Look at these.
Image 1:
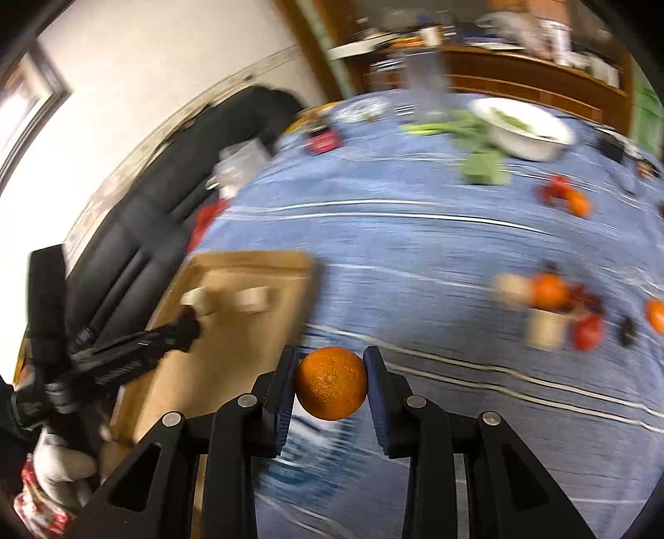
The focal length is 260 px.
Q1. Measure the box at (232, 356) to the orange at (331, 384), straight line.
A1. About 18.5 cm

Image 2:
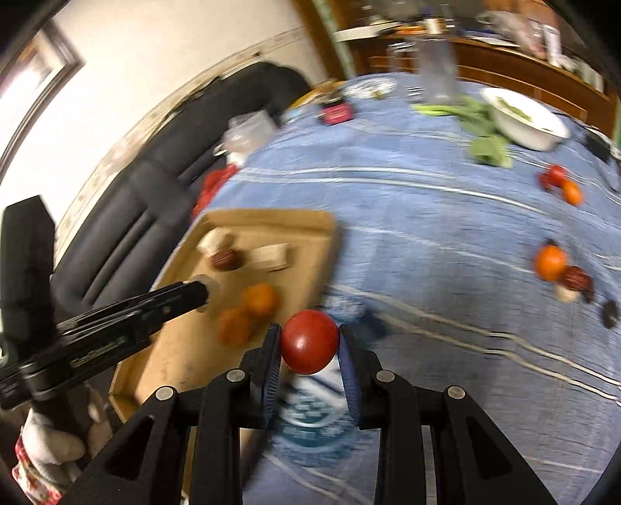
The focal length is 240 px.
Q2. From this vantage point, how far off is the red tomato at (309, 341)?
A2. About 10.5 cm

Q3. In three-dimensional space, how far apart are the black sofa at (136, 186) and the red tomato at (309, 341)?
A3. About 113.0 cm

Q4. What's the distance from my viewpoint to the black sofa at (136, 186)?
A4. About 82.6 cm

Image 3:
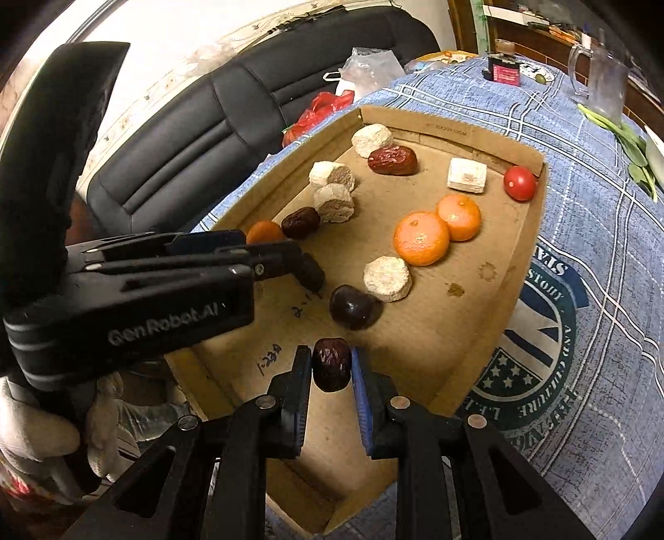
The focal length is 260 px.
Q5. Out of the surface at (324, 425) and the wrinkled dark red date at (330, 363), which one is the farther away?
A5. The surface at (324, 425)

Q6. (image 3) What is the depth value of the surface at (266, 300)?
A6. About 18.6 cm

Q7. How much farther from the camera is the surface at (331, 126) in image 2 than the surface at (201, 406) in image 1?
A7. 14.6 cm

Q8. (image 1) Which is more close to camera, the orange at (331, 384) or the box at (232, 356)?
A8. The orange

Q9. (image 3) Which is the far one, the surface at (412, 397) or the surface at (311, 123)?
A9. The surface at (311, 123)

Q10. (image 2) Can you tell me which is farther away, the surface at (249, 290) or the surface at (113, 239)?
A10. The surface at (113, 239)

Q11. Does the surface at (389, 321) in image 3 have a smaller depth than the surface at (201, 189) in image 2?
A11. Yes

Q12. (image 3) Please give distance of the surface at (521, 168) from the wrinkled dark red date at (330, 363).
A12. About 20.6 cm

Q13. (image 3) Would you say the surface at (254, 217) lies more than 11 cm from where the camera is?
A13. Yes

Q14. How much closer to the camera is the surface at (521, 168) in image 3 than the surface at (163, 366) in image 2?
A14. 9.2 cm

